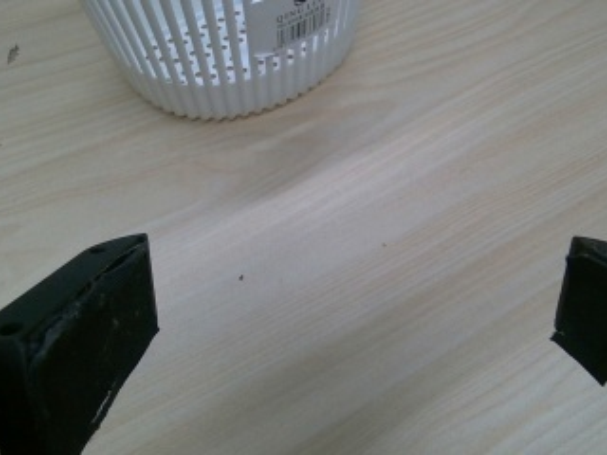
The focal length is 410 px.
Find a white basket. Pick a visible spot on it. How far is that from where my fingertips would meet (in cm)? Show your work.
Where the fingertips would meet: pixel (353, 254), depth ~ 11.4 cm
White basket: pixel (230, 80), depth ~ 20.6 cm
Forward = object depth - fingertip depth = 20.6 - 11.4 = 9.2 cm
Right of the fingertips ~ -5.4 cm
Down from the fingertips ~ -8.1 cm
Straight-line distance = sqrt(forward**2 + right**2 + down**2) = sqrt(9.2**2 + (-5.4)**2 + (-8.1)**2) = 13.4 cm
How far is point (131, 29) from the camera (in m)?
0.181
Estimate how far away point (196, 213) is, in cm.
21.0
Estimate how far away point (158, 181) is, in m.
0.217
